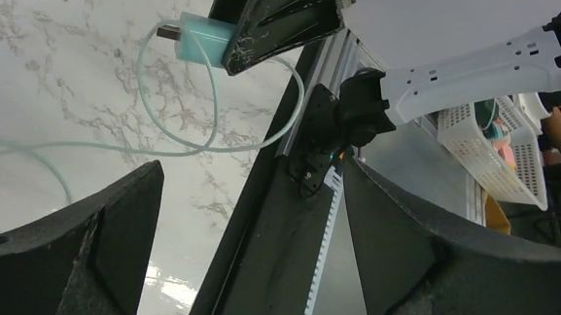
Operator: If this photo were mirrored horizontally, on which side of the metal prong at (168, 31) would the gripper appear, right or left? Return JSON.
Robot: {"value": "left"}
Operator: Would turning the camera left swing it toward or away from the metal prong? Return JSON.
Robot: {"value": "toward"}
